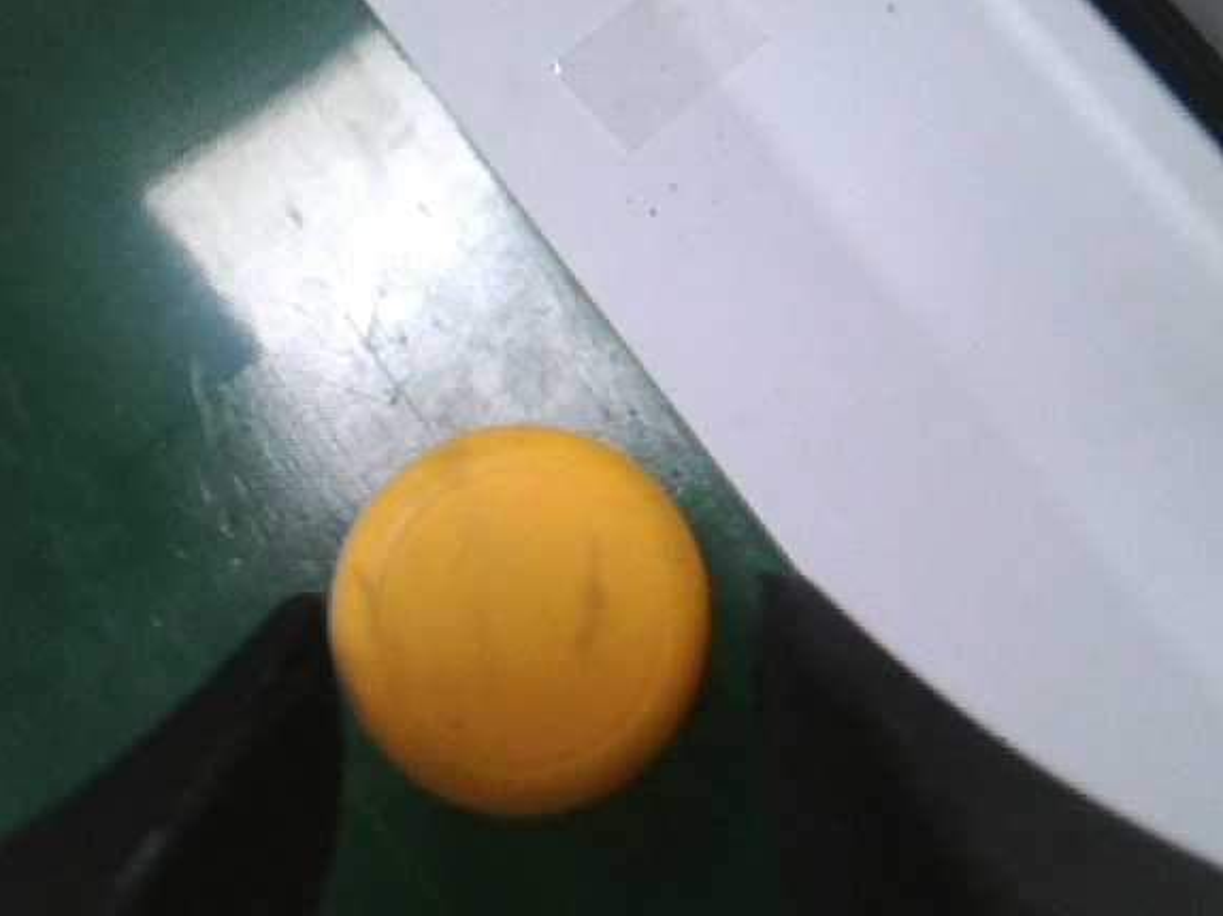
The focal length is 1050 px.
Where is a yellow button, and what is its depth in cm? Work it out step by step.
Location: (520, 618)
Edge pixels: (386, 753), (654, 484)
Size in the image = √((654 − 386)² + (753 − 484)²) = 380 px
Real size ≈ 4.0 cm
Distance from the camera = focal length × real size / size in the image = 1050 × 4.0 / 380 = 11.1 cm
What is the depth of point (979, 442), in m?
0.256
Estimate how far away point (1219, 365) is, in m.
0.263
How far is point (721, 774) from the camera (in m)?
0.172
